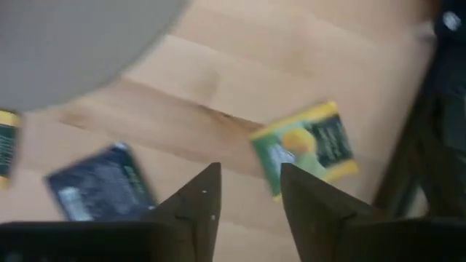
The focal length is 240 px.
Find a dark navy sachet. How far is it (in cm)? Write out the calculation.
Location: (98, 183)
Opposite edges: (61, 212), (142, 174)
Apparent span = √((142 − 61)² + (212 − 174)²) = 89 px
Real span ≈ 7.2 cm
Depth = focal length × real span / apparent span = 240 × 7.2 / 89 = 19.4 cm
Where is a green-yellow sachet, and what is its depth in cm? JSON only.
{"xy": [309, 148], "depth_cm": 20.2}
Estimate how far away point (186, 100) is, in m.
0.192
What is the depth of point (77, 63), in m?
0.182
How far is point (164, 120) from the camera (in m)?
0.193
